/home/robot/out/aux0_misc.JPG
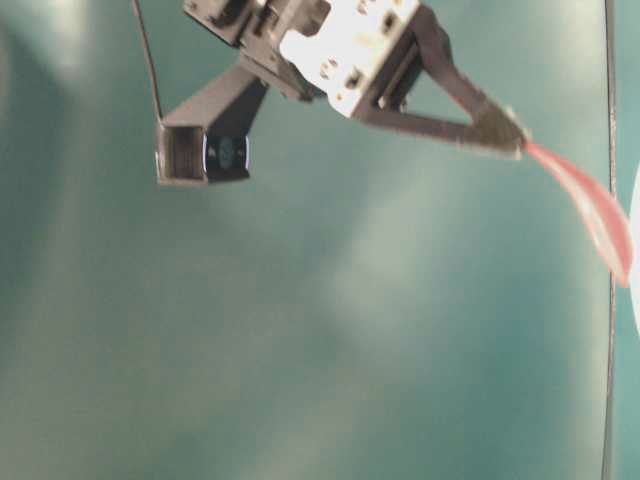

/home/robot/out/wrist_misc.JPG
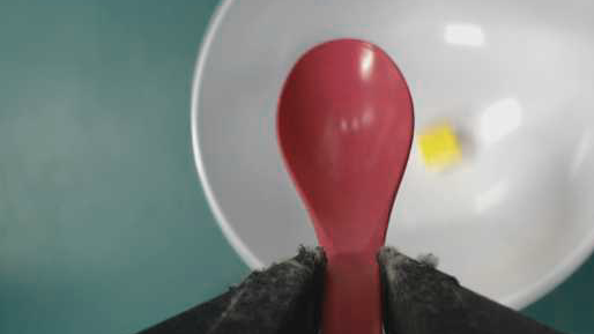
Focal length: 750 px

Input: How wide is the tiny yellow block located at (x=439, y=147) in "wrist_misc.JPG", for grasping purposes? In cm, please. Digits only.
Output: 1.5
